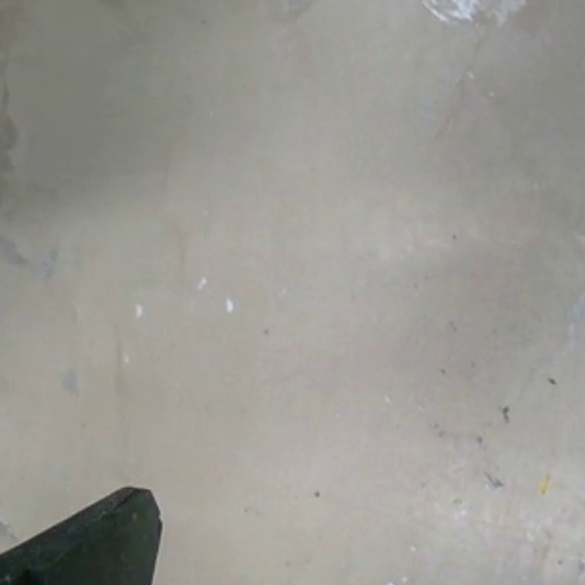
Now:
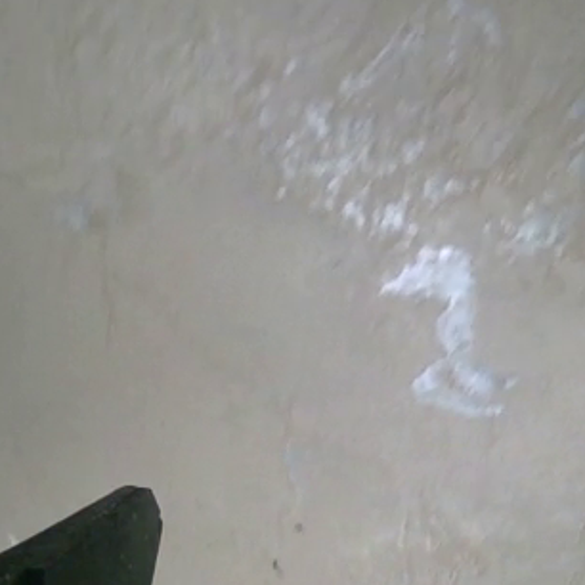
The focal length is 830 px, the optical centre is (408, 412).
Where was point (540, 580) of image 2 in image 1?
out of view
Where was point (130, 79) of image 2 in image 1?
out of view
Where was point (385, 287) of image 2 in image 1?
out of view
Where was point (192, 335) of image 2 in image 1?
[533, 157]
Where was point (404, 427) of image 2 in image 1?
out of view
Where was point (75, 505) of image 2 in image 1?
[316, 290]
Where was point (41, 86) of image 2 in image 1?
out of view
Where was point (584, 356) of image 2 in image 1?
out of view
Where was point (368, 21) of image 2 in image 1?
out of view
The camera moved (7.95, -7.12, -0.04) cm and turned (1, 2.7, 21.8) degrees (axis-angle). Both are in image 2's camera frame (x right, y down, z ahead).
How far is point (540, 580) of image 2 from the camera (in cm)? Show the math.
Same point in image 1: out of view, so can't triangulate
Depth ≈ 30.0 cm
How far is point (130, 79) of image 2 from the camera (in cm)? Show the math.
Same point in image 1: out of view, so can't triangulate
Depth ≈ 29.3 cm
